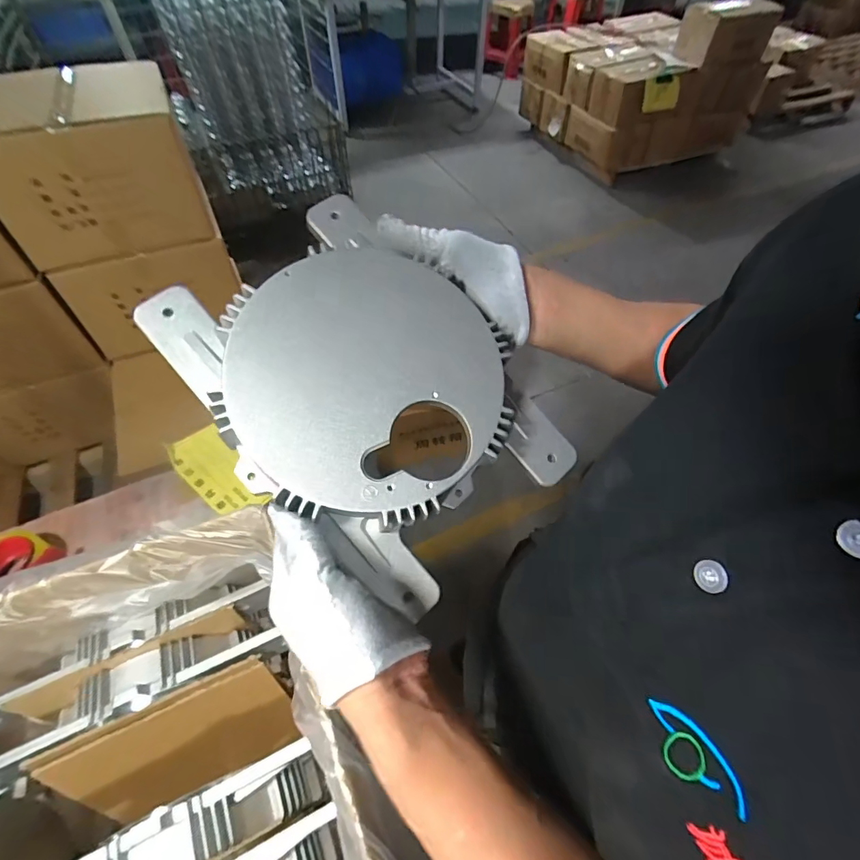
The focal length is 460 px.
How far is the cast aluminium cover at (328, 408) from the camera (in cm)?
30.6
